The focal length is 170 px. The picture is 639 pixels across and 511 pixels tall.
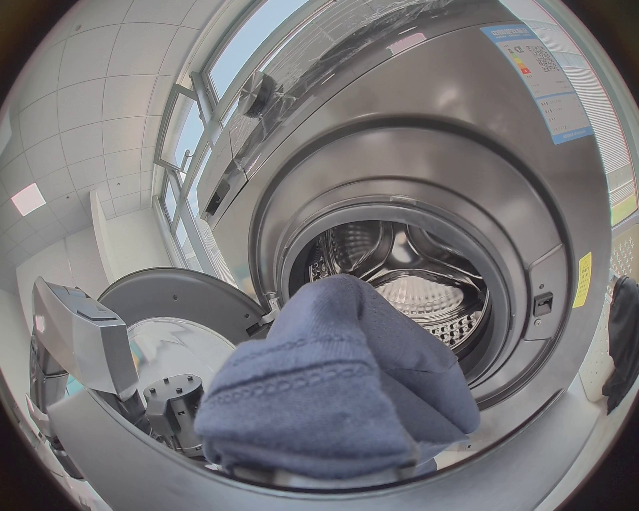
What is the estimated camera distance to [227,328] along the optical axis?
0.855ft

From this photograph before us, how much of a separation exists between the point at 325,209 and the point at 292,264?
96 mm

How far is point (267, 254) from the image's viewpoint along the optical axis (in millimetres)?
270

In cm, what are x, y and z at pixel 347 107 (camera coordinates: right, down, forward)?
(2.4, -12.9, 12.1)

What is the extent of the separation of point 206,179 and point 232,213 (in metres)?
0.107

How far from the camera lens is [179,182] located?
78.44 inches

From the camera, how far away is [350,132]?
0.133 meters

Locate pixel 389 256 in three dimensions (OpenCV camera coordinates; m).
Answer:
(0.189, 0.002, 0.451)

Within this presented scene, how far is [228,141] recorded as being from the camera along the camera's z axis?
215 millimetres

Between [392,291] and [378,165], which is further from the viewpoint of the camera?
[392,291]

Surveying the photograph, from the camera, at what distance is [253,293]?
33.5cm

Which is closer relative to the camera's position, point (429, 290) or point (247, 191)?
point (247, 191)

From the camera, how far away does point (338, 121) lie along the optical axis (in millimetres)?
131

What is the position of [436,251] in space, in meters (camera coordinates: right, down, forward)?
(0.285, -0.010, 0.376)

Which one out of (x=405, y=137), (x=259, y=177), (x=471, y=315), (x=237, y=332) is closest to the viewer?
(x=405, y=137)

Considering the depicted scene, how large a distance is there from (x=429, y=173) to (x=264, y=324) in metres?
0.322

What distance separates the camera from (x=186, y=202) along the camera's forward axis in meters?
2.018

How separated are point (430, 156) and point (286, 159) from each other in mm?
144

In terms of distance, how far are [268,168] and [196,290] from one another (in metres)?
0.223

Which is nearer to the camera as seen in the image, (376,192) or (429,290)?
(376,192)

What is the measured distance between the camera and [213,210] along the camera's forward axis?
1.007 feet

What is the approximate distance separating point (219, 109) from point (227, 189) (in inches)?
64.88

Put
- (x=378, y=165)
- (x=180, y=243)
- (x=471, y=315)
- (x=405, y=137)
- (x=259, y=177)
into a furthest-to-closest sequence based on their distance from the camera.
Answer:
(x=180, y=243) → (x=471, y=315) → (x=259, y=177) → (x=378, y=165) → (x=405, y=137)
